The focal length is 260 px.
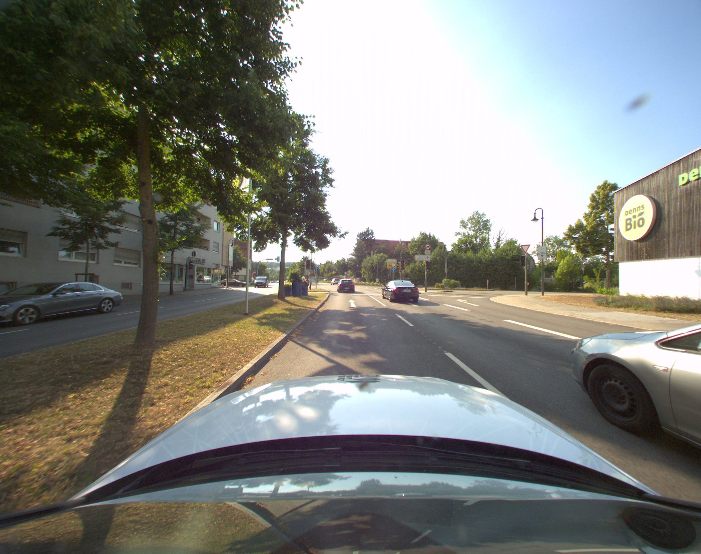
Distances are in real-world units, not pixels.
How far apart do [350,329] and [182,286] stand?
26.4m

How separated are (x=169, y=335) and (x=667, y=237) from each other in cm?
2553

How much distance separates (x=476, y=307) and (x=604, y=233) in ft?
56.6

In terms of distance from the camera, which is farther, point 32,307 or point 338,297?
point 338,297

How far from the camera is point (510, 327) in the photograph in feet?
26.2

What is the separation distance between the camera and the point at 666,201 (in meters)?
16.0

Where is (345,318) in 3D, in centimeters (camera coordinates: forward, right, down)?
(997, -38, 162)

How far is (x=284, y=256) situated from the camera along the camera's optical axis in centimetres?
1611

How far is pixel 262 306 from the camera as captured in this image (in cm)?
1336

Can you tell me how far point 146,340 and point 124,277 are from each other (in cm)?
1998

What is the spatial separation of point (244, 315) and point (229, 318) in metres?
1.04

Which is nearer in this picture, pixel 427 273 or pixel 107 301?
pixel 107 301

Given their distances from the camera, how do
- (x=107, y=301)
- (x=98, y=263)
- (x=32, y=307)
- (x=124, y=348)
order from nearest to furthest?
(x=124, y=348) → (x=32, y=307) → (x=107, y=301) → (x=98, y=263)

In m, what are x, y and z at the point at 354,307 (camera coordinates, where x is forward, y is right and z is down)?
(13.66, -0.03, 1.66)

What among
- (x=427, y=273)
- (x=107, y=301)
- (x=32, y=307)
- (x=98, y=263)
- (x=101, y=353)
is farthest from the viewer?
(x=427, y=273)

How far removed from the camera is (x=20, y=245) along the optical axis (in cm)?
1430

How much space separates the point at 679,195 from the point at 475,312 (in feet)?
50.2

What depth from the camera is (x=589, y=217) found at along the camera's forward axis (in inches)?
935

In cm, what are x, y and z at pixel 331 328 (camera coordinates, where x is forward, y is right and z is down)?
(802, -73, 159)

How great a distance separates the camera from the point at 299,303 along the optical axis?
15068mm

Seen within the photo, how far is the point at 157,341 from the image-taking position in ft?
17.8

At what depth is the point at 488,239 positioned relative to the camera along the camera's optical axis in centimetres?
7141

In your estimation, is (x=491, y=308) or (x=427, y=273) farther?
(x=427, y=273)
